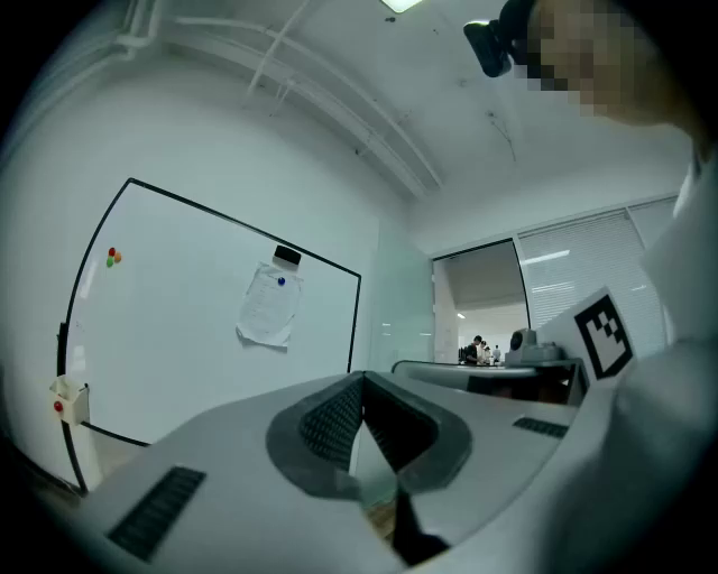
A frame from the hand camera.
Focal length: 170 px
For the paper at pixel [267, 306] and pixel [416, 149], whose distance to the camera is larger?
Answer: pixel [416, 149]
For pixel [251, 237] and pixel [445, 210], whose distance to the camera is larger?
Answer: pixel [445, 210]
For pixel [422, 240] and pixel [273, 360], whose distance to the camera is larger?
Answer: pixel [422, 240]
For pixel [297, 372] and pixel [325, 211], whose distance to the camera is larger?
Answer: pixel [325, 211]
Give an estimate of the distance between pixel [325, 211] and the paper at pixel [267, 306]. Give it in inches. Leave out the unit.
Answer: 38.6
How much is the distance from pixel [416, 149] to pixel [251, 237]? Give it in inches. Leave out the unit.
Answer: 81.9
